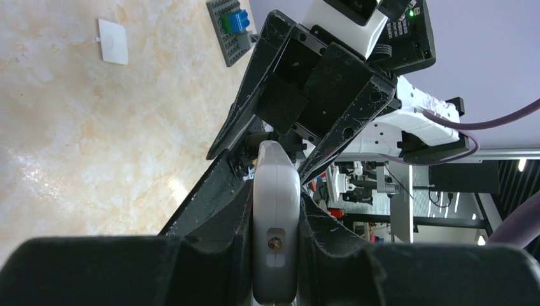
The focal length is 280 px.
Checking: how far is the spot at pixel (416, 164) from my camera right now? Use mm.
around 543 mm
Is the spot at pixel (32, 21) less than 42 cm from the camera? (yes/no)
yes
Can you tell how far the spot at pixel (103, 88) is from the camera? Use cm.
around 32.7 cm
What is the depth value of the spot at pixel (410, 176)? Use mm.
around 1019 mm
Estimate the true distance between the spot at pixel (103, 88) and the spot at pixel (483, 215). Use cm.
around 532.9 cm
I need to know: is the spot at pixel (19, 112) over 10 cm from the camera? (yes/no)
yes
